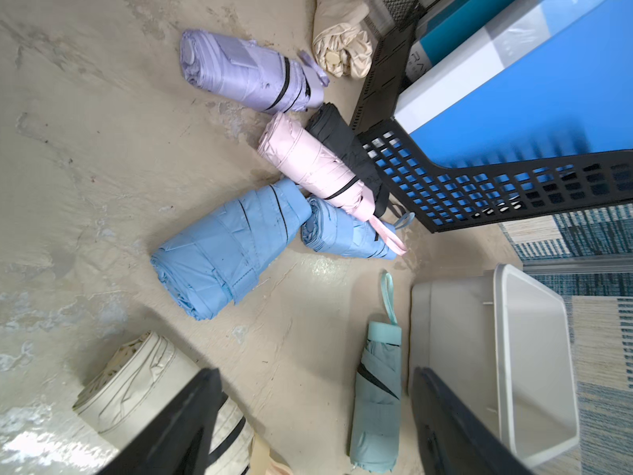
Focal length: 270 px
the point at 425,412 depth from viewpoint: 9.2 centimetres.
the teal umbrella near 375,395 to the box wall near 535,370 dist: 36.1 centimetres.
the point at 614,308–the point at 24,120 distance: 110.0 centimetres.
the teal umbrella near 375,395-the point at 168,206 closer to camera: The point at 168,206.
